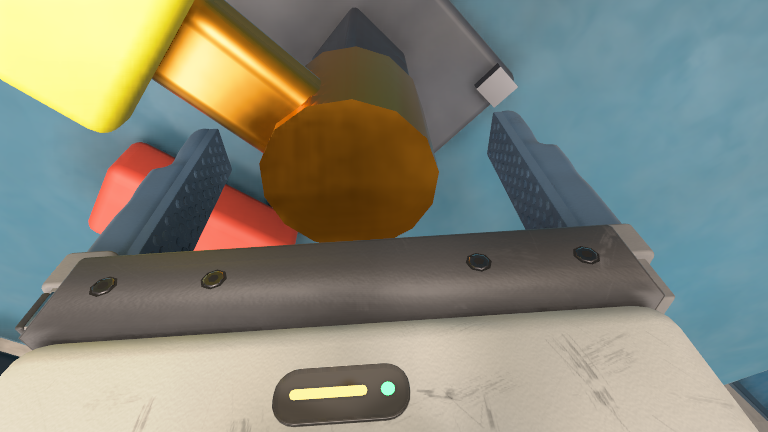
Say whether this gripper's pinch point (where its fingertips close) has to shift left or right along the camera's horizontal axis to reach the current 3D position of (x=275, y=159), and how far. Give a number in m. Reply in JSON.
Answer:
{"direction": "left", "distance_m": 0.019}

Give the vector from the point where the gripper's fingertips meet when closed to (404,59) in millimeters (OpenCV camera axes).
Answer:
(21, -46, 28)

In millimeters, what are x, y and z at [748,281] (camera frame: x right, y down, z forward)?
(340, 61, 356)

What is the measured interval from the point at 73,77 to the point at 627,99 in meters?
0.271

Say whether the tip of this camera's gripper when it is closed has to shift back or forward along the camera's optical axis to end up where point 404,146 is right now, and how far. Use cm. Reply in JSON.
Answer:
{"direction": "back", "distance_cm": 5.6}

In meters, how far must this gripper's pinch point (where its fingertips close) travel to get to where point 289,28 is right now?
0.078

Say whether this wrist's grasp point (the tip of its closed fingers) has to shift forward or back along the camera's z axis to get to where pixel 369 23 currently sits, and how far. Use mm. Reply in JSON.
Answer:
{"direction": "forward", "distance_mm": 21}

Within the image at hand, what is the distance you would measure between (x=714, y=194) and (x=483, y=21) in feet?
0.754

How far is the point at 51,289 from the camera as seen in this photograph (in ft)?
0.283

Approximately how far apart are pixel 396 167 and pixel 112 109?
69 mm

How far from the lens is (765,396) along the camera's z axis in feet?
5.380

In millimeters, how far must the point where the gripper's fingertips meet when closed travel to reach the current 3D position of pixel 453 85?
82

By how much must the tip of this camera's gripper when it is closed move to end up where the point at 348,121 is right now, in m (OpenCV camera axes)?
(0.002, 0.007, -0.061)

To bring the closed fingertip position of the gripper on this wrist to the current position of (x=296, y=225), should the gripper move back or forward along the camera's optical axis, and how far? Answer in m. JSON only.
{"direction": "back", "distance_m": 0.039}

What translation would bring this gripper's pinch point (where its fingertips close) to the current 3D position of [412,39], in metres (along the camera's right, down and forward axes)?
(0.025, -0.059, 0.036)

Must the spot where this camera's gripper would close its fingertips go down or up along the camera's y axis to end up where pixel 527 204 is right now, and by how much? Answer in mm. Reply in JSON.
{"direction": "down", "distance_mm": 28}

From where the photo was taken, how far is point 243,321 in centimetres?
6.5

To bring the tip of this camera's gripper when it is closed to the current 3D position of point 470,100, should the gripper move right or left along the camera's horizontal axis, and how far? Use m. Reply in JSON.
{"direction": "right", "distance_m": 0.060}

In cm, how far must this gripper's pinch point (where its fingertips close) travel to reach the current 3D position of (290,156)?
5.9

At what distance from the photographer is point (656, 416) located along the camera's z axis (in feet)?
0.163
